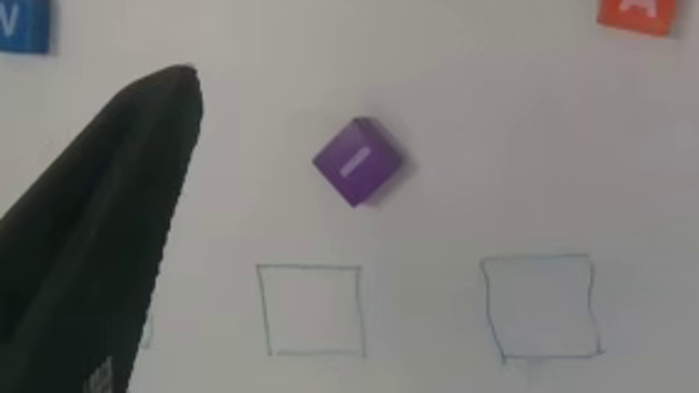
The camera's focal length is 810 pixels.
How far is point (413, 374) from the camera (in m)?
0.38
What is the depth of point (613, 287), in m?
0.36
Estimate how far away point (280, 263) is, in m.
0.39
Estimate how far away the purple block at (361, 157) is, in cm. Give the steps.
Physical size ≈ 3.2 cm
Edge pixels: (332, 185), (383, 138)
Apparent size = √((383 − 332)² + (185 − 138)²) = 69 px
Depth = focal length × physical size / apparent size = 810 × 3.2 / 69 = 37.6 cm
